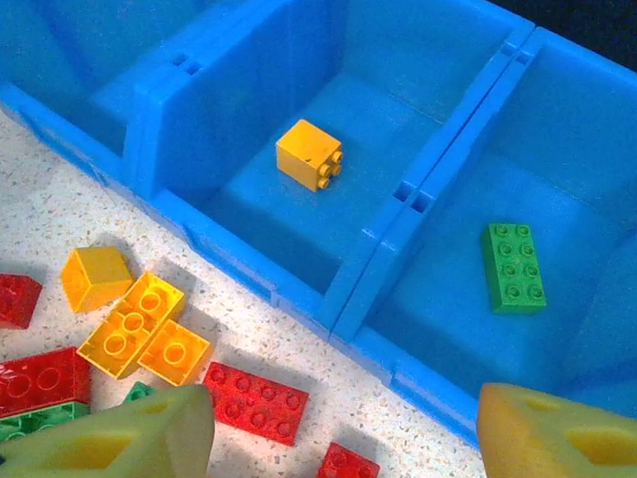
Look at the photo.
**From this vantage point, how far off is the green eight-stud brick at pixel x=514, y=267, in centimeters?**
Its depth is about 30.7 centimeters.

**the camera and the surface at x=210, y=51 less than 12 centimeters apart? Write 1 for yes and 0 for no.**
0

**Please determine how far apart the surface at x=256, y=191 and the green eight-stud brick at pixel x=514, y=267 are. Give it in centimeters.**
Close to 19.9 centimeters.

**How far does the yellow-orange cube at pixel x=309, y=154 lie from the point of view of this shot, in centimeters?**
Depth: 33.2 centimeters.

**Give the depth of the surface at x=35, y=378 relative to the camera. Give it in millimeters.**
It's about 271 millimeters away.

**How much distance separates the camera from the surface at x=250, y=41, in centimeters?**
Somewhere near 28.6 centimeters.

